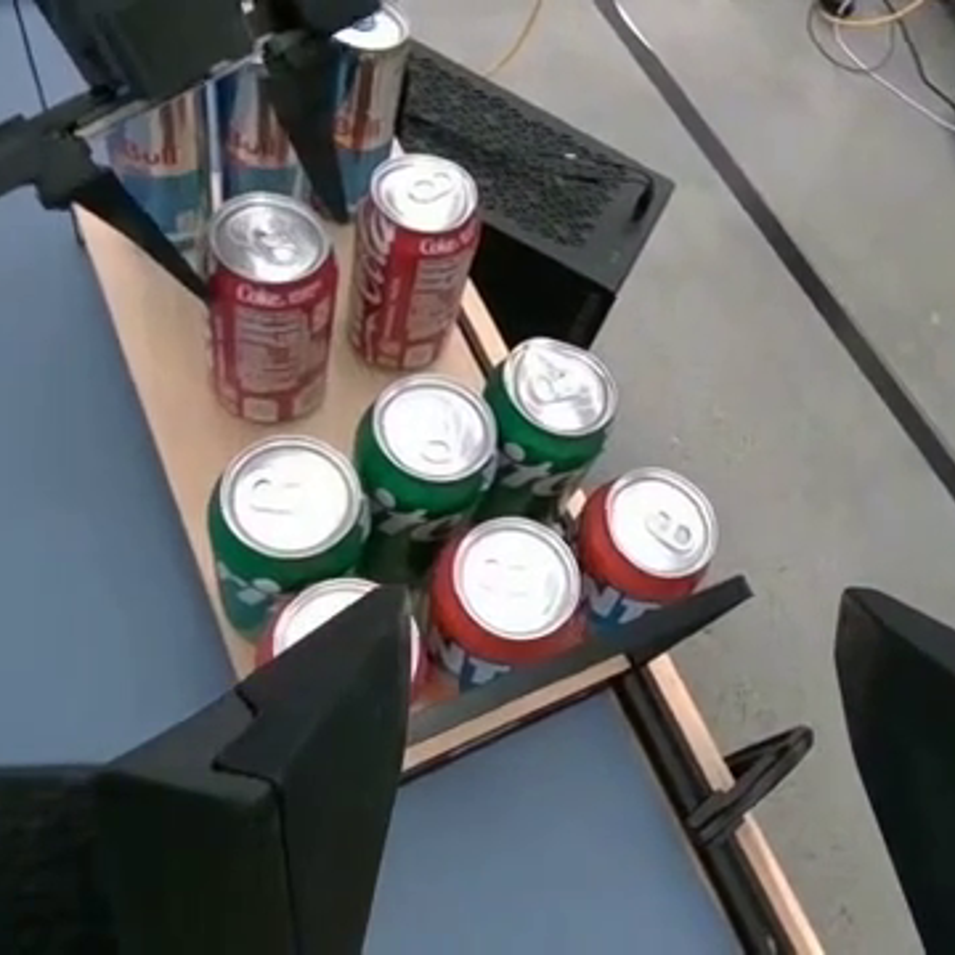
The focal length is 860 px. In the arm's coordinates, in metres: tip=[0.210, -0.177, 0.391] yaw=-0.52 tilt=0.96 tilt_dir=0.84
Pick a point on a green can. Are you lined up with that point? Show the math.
Green can: pixel (287, 505)
Where the gripper would land, going straight down: (343, 921)
Gap right in the image ≈ -0.057 m
Gap up in the image ≈ 0.133 m
Image right, in the arm's axes = (cos(yaw), sin(yaw)) = (cos(-0.52), sin(-0.52)) = (0.868, -0.497)
Image up, in the arm's axes = (-sin(yaw), cos(yaw)) = (0.497, 0.868)
Move = gap right * image right + gap up * image up = -0.057 * (0.868, -0.497) + 0.133 * (0.497, 0.868) = (0.017, 0.144) m
Target = tip + move = (0.210, -0.177) + (0.017, 0.144) = (0.227, -0.033) m
Distance to move = sqrt(0.017^2 + 0.144^2) = 0.145 m
Lined up (within 0.02 m)? 0.145 >= 0.02, so no
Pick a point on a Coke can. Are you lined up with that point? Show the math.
Coke can: pixel (505, 622)
Where the gripper would land, going straight down: (343, 921)
Gap right in the image ≈ 0.036 m
Gap up in the image ≈ 0.097 m
Image right, in the arm's axes = (cos(yaw), sin(yaw)) = (cos(-0.52), sin(-0.52)) = (0.868, -0.497)
Image up, in the arm's axes = (-sin(yaw), cos(yaw)) = (0.497, 0.868)
Move = gap right * image right + gap up * image up = 0.036 * (0.868, -0.497) + 0.097 * (0.497, 0.868) = (0.079, 0.066) m
Target = tip + move = (0.210, -0.177) + (0.079, 0.066) = (0.289, -0.111) m
Distance to move = sqrt(0.079^2 + 0.066^2) = 0.103 m
Lined up (within 0.02 m)? 0.103 >= 0.02, so no
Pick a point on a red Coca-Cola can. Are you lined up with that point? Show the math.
Red Coca-Cola can: pixel (417, 221)
Where the gripper would land, going straight down: (343, 921)
Gap right in the image ≈ -0.021 m, ignoring height (the point only appears right of the landing spot because of the viewpoint)
Gap up in the image ≈ 0.307 m
Image right, in the arm's axes = (cos(yaw), sin(yaw)) = (cos(-0.52), sin(-0.52)) = (0.868, -0.497)
Image up, in the arm's axes = (-sin(yaw), cos(yaw)) = (0.497, 0.868)
Move = gap right * image right + gap up * image up = -0.021 * (0.868, -0.497) + 0.307 * (0.497, 0.868) = (0.134, 0.277) m
Target = tip + move = (0.210, -0.177) + (0.134, 0.277) = (0.344, 0.100) m
Distance to move = sqrt(0.134^2 + 0.277^2) = 0.308 m
Lined up (within 0.02 m)? 0.308 >= 0.02, so no
